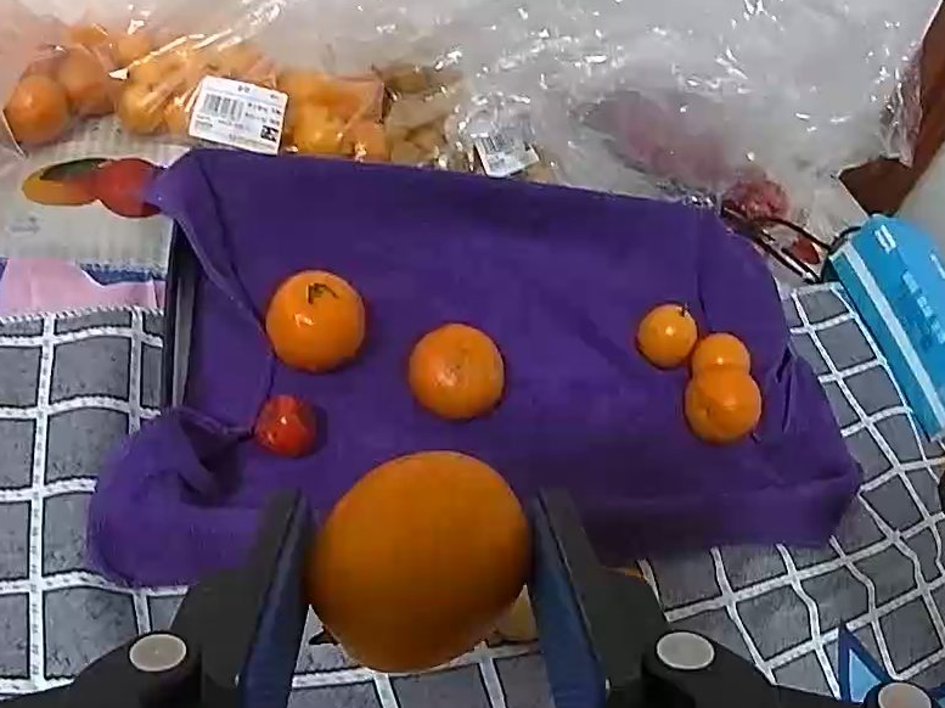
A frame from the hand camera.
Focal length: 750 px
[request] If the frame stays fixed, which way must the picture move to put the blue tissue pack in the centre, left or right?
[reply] left
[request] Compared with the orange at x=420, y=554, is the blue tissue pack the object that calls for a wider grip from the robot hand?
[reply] yes
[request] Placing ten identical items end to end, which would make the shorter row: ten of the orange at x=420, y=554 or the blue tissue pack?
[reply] the orange
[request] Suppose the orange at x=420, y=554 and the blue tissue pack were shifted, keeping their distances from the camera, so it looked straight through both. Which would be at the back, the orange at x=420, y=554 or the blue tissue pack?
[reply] the blue tissue pack
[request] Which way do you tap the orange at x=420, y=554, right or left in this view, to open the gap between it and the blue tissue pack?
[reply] left
